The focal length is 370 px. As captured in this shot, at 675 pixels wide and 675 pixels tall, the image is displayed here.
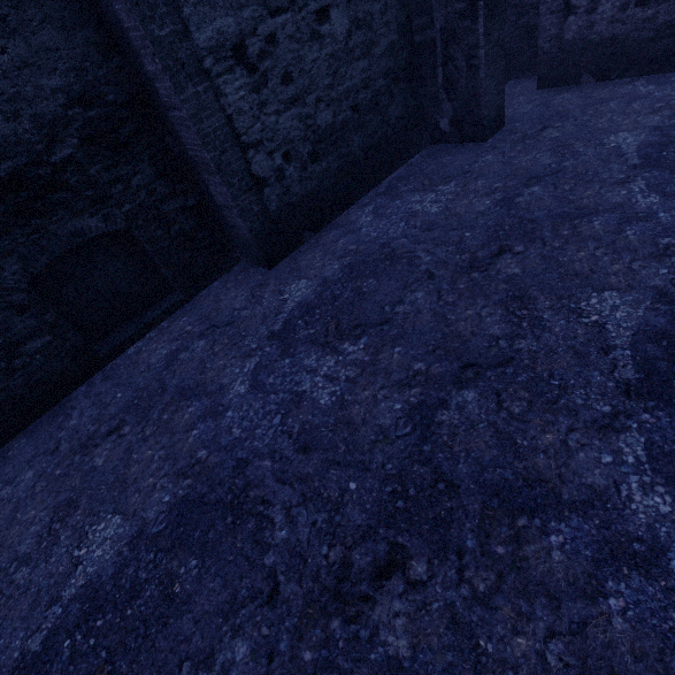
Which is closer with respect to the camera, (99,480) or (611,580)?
(611,580)

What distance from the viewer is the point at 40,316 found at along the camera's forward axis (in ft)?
14.3

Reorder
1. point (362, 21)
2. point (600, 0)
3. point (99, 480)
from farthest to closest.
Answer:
point (600, 0)
point (362, 21)
point (99, 480)

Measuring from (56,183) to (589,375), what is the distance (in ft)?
18.3

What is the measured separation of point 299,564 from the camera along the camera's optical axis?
244cm

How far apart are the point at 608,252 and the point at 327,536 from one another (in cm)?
361

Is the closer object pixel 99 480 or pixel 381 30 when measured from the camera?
pixel 99 480

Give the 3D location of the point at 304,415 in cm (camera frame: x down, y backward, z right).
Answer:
(71, -333, -31)

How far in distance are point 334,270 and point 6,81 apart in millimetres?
3854

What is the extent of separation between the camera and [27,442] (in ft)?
14.3

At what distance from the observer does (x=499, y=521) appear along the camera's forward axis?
2.27 meters

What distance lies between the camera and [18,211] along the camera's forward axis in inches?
154

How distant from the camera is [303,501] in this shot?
275 centimetres

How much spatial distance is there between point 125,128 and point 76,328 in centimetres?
269

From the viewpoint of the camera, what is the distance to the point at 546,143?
558 cm

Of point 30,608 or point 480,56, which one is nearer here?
point 30,608

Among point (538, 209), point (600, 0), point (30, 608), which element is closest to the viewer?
point (30, 608)

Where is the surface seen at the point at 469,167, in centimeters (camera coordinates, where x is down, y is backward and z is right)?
(-264, -583, 205)

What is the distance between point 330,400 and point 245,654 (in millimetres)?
1849

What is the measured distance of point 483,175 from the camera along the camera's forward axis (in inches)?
216

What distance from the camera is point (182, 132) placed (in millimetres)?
4522

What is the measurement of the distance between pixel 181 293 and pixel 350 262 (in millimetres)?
2678

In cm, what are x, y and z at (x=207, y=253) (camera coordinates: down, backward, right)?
(-128, -561, -200)
